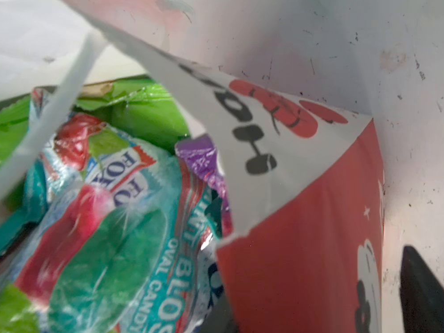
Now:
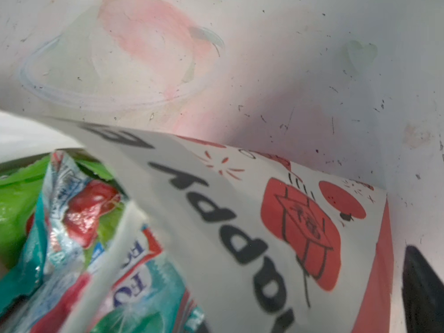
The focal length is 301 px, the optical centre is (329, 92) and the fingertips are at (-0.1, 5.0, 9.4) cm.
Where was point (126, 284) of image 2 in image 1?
[124, 188]
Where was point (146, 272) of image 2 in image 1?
[141, 178]
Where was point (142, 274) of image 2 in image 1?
[137, 179]
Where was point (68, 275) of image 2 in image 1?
[69, 192]
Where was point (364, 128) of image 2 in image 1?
[343, 62]
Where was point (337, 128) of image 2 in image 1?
[317, 68]
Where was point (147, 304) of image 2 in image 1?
[146, 203]
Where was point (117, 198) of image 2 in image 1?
[102, 124]
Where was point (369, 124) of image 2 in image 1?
[347, 58]
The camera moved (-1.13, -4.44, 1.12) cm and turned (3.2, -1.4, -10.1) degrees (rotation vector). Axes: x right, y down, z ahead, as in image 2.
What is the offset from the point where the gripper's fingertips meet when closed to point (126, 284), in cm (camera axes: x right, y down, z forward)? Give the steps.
Match in image 1: (124, 188)
Lens distortion: small
Without the rotation = (124, 188) rotated by (-3.2, 1.4, 10.1) degrees = (116, 168)
Parallax in y = 168 - 284 = -116 px
Pixels from centre = 168 - 92 = 76 px
Depth = (focal length · move down - pixels from centre · move ahead) / parallax = (301 · (-4.44) - 76 · 1.12) / (-116) = (-1336.44 - 85.12) / (-116) = -1421.56 / (-116) = 12.3 cm
Right of the camera ≈ -8.4 cm
Down from the camera ≈ 7.4 cm
Offset = (right, down, depth) - fingertips = (-8.4, 7.4, 12.3) - (-0.1, 5.0, 9.4) = (-8.3, 2.4, 2.9) cm
Between the fingers? no
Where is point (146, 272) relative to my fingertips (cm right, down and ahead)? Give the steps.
Match in image 1: (141, 178)
Lens distortion: small
Without the rotation = (141, 178) rotated by (-3.2, 1.4, 10.1) degrees = (135, 161)
Parallax in y = 161 - 272 = -111 px
Pixels from centre = 161 - 92 = 69 px
Depth = (focal length · move down - pixels from centre · move ahead) / parallax = (301 · (-4.44) - 69 · 1.12) / (-111) = (-1336.44 - 77.28) / (-111) = -1413.72 / (-111) = 12.7 cm
Right of the camera ≈ -7.8 cm
Down from the camera ≈ 7.1 cm
Offset = (right, down, depth) - fingertips = (-7.8, 7.1, 12.7) - (-0.1, 5.0, 9.4) = (-7.7, 2.1, 3.3) cm
Between the fingers? no
